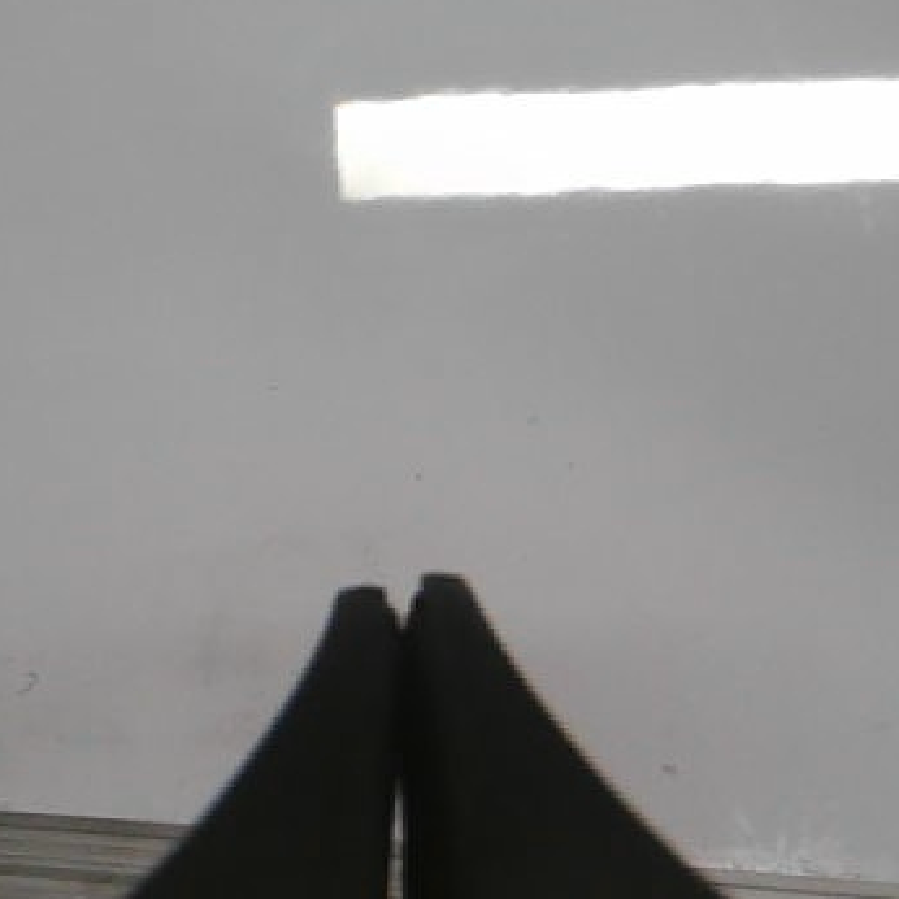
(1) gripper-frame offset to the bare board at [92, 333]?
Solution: 7.1 centimetres to the left, then 3.1 centimetres down, then 17.3 centimetres forward
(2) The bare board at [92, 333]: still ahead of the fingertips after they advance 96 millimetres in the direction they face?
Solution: Yes
